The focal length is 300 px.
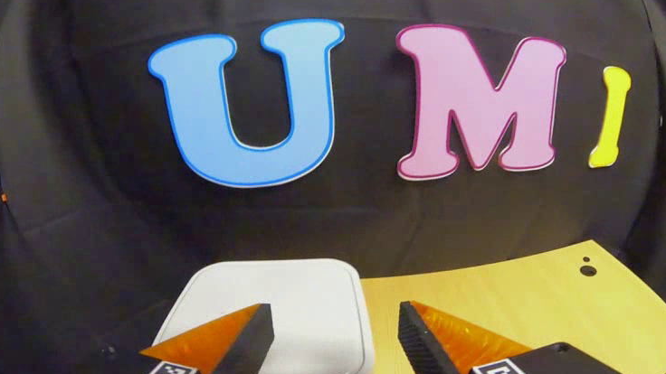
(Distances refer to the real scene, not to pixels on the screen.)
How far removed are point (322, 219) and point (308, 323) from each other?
12.91 inches

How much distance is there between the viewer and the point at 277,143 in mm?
479

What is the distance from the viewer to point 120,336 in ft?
1.830

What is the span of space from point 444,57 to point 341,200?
0.349 metres

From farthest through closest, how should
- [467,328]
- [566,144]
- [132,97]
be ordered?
[566,144]
[132,97]
[467,328]

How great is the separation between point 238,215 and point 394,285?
1.356 ft

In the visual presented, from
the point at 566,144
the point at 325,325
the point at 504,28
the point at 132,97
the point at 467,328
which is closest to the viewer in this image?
the point at 467,328

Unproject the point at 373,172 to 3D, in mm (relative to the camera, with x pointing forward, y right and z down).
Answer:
(520, 73, -29)

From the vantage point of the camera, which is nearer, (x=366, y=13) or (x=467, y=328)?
(x=467, y=328)

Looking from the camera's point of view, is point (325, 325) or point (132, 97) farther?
point (132, 97)

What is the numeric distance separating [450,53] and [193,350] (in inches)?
20.18

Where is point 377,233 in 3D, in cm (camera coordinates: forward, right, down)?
(60.2, 9.5, 11.3)

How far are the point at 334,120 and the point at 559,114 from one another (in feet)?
1.557

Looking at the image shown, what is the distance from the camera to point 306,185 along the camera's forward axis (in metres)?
0.534

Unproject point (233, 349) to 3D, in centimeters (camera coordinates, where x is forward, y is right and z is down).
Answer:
(9.3, -3.9, 7.3)

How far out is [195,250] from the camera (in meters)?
0.626

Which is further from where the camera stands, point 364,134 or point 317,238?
point 317,238

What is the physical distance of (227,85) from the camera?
42.4 cm

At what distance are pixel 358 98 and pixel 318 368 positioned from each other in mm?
423

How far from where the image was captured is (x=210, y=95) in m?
0.426

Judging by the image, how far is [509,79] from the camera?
0.419 meters

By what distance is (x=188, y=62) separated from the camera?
1.296ft

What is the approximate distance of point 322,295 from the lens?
303 mm
